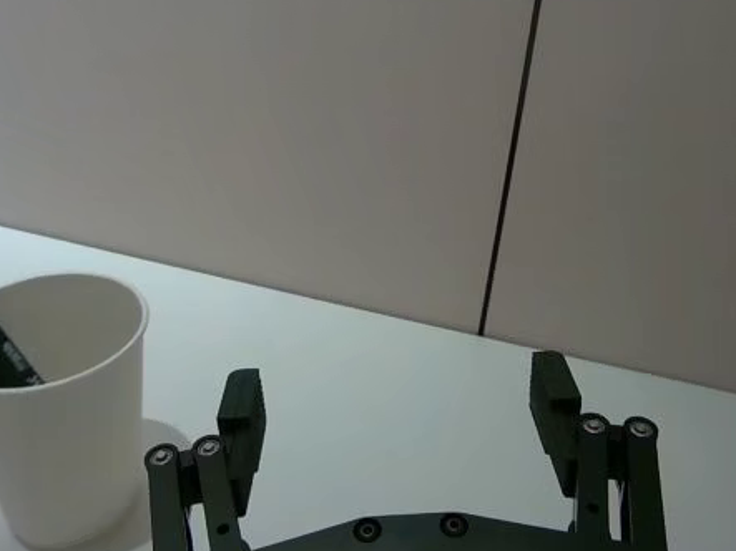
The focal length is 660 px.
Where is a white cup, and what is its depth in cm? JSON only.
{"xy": [58, 443], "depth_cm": 27.5}
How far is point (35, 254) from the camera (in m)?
0.543
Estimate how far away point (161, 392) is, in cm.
42.1
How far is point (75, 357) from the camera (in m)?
0.333
